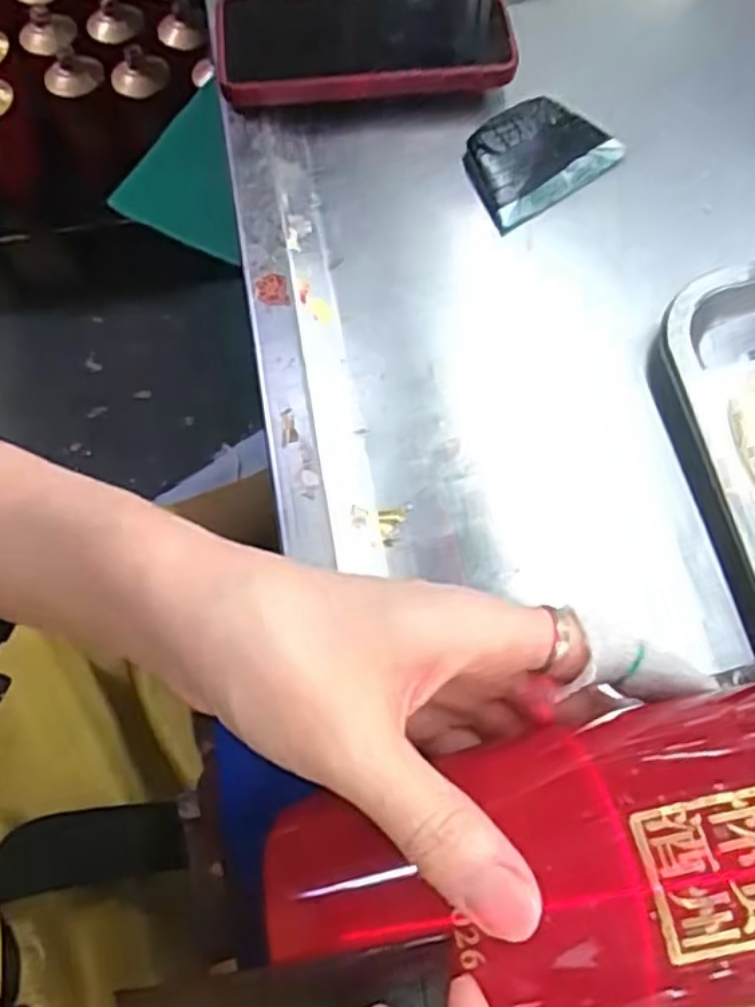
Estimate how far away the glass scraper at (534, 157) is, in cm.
43.8
